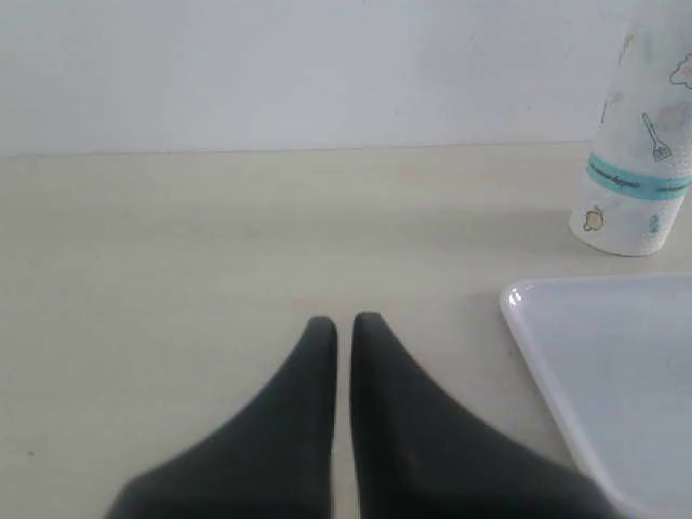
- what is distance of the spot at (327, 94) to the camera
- Roughly 23.7in.
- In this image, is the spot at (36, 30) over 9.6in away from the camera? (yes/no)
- Yes.
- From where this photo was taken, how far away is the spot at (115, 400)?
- Roughly 12.2in.
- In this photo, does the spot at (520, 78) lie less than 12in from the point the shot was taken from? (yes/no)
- No.
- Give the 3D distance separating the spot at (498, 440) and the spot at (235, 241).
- Roughly 15.9in.
